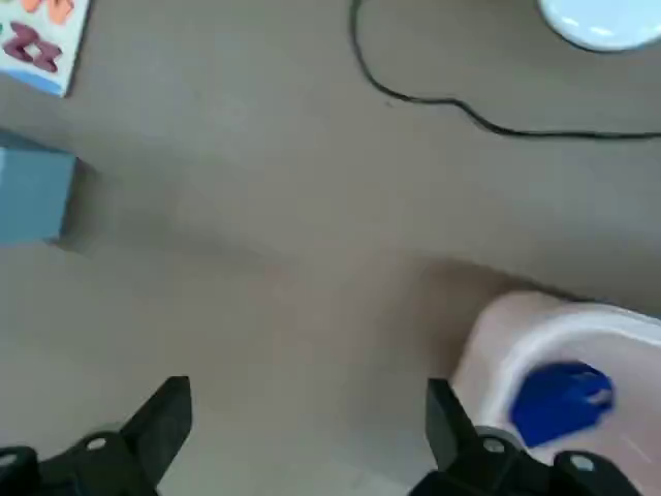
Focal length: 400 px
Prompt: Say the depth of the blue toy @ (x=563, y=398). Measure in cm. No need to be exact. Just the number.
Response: 38

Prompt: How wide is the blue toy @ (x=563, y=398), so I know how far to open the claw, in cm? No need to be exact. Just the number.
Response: 7

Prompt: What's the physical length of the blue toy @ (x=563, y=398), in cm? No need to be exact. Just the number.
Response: 10

